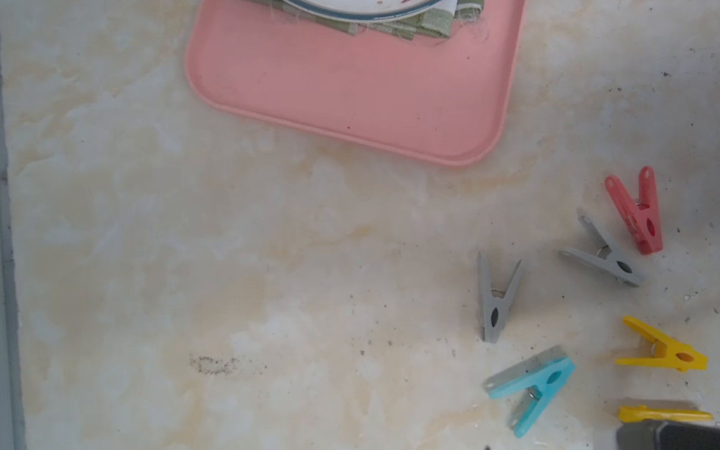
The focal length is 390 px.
Seen from the camera, the spot at pixel (507, 354) lies at a depth of 236 millimeters.
The spot at pixel (287, 205) and the spot at pixel (398, 313) are 100 millimeters apart.
The scene depth at the spot at pixel (640, 70) is 265 millimeters.
In this image, the depth of the spot at pixel (398, 313) is roughly 248 millimeters.
The range from the camera to the spot at pixel (287, 205) is 270 millimeters.
